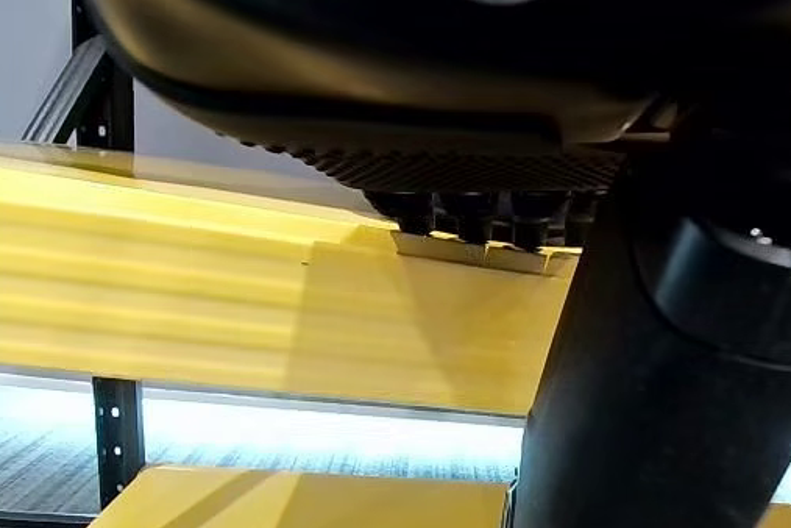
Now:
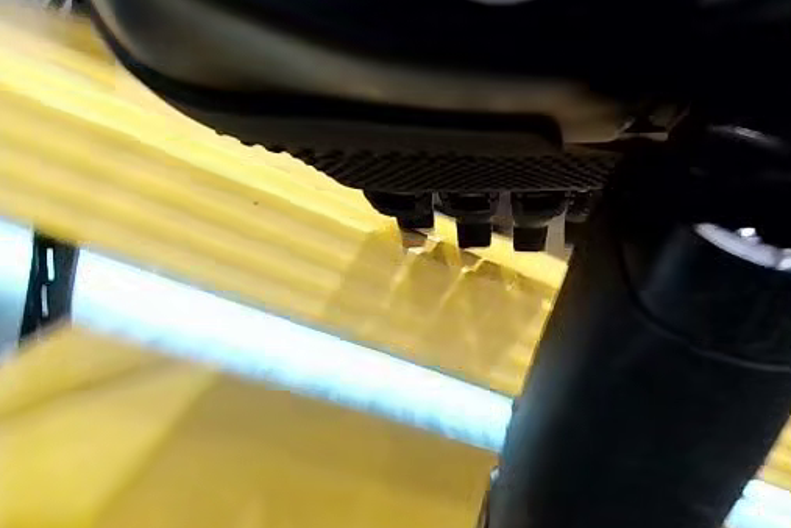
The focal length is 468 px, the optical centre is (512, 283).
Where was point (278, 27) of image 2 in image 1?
on the gripper
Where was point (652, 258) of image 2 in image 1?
on the gripper
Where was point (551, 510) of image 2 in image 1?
on the gripper
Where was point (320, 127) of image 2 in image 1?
on the gripper
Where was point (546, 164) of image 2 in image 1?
on the gripper
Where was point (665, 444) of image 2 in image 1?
on the gripper
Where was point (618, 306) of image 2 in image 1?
on the gripper
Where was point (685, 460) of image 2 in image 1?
on the gripper
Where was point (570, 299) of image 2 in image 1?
on the gripper
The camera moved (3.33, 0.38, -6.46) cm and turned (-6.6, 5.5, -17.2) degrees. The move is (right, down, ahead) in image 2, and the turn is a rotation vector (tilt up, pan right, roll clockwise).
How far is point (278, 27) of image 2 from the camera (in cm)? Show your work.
Same point in image 1: it moves with the camera, so can't triangulate
Estimated depth ≈ 4.7 cm
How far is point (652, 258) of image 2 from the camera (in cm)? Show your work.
Same point in image 1: it moves with the camera, so can't triangulate
Estimated depth ≈ 6.0 cm
